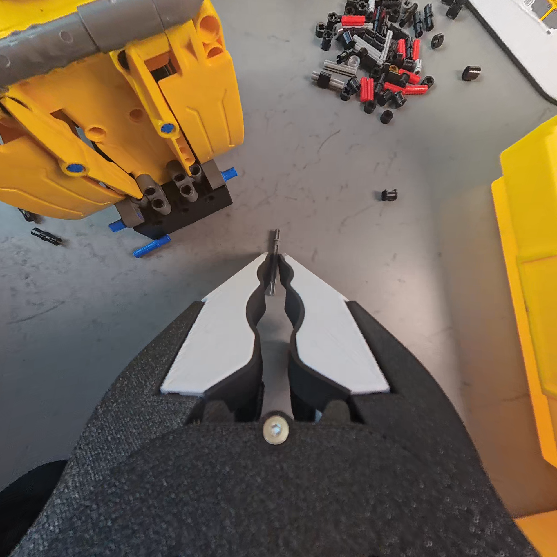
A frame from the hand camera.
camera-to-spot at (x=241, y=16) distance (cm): 16.7
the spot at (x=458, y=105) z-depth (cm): 17.0
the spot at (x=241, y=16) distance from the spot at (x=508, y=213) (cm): 23.0
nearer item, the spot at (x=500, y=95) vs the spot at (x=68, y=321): spot at (x=68, y=321)
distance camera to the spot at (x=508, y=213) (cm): 15.4
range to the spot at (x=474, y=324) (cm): 15.8
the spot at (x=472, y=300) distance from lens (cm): 16.0
